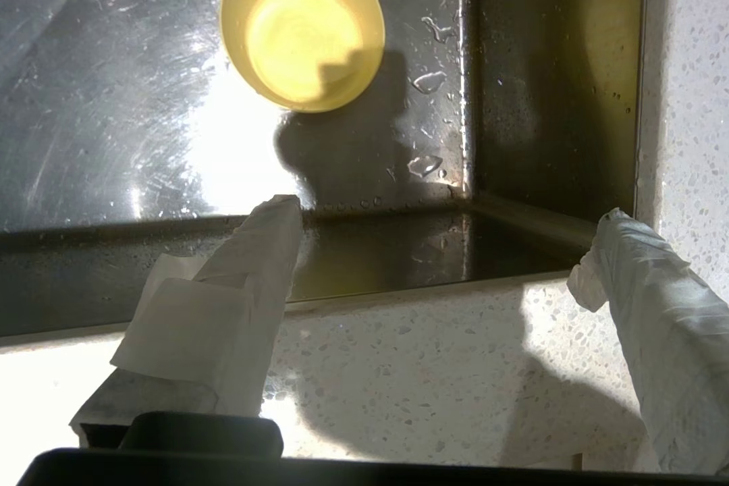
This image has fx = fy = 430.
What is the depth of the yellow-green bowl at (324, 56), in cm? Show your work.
Actual size ≈ 12.5 cm
Endpoints: (228, 56), (382, 56)
Size in the image = 382 - 228 = 154 px
Depth = focal length · actual size / size in the image = 430 · 12.5 / 154 = 34.9 cm
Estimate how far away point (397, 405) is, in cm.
20.4
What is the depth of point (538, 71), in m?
0.307
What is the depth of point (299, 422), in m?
0.194
